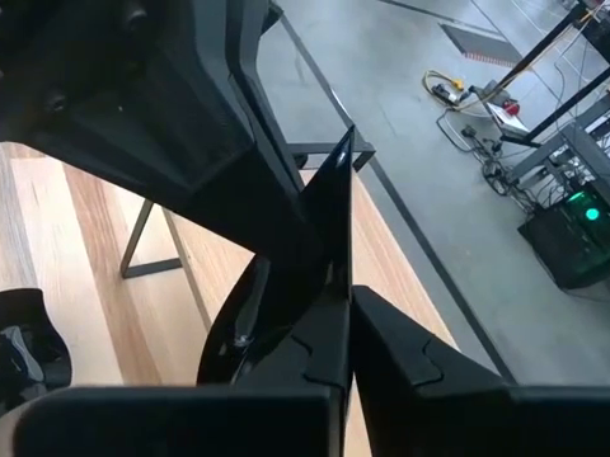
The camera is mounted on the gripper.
What is the distance between the camera and the spot at (345, 264)?
1: 0.11 m
2: 0.05 m
3: 0.02 m
1
Can you tell me which is farther away, the spot at (444, 362) or the spot at (162, 356)?
1: the spot at (162, 356)
2: the spot at (444, 362)
1
Give me the range from the camera to the spot at (393, 212).
1: 2.10 m
2: 1.15 m
1
Which is nearer in depth, the spot at (125, 75) or the spot at (522, 189)?
1: the spot at (125, 75)
2: the spot at (522, 189)
1
